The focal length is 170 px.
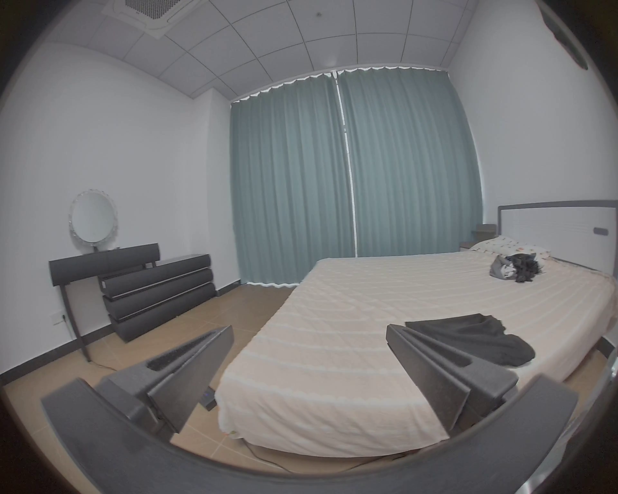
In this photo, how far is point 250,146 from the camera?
6.686 ft

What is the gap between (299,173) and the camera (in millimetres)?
1942

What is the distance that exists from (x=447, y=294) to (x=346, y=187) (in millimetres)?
1546

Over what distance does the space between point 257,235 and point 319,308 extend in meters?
1.753

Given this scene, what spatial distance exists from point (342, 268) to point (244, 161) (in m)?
1.963

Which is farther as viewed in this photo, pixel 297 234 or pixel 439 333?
pixel 297 234

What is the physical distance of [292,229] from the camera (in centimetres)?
206.0

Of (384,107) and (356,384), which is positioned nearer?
(356,384)

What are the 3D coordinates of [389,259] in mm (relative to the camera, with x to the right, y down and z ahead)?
(719, 109, 1384)

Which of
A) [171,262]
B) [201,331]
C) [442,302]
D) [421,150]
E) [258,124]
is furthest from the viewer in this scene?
[258,124]

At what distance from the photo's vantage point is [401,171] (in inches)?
65.27

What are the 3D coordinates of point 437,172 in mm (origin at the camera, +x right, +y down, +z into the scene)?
(1509, -868, 1548)

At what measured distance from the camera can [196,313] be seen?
4.739 ft

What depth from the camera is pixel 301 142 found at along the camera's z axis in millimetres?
1878

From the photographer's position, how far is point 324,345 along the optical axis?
41.5 centimetres

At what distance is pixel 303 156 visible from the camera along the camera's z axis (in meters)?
1.900

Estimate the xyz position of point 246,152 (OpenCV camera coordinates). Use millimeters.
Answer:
(-866, -1325, 2064)

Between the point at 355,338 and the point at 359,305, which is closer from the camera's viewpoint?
the point at 355,338

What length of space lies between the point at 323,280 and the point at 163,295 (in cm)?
148.7

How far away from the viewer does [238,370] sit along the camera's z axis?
12.94 inches

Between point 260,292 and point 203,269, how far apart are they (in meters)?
0.759

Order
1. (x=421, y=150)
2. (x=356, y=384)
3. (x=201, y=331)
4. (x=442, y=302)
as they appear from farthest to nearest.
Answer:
(x=421, y=150), (x=201, y=331), (x=442, y=302), (x=356, y=384)

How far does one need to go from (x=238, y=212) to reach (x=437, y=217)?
8.335ft
